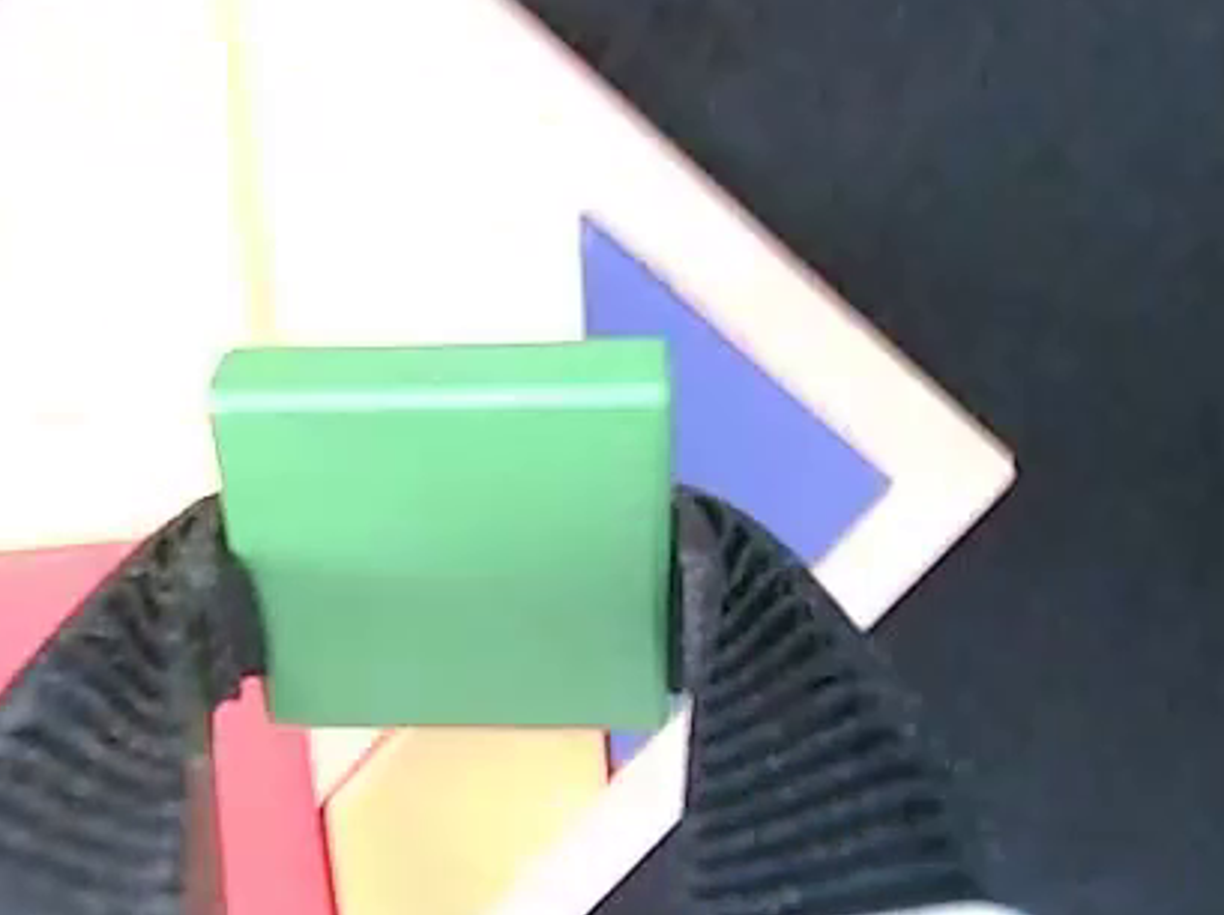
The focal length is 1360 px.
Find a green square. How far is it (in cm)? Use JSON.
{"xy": [438, 527], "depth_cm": 11.8}
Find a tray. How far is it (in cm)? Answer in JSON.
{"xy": [935, 453], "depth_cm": 15.8}
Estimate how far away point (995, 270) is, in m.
0.159
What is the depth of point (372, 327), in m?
0.160
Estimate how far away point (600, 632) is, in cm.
12.1
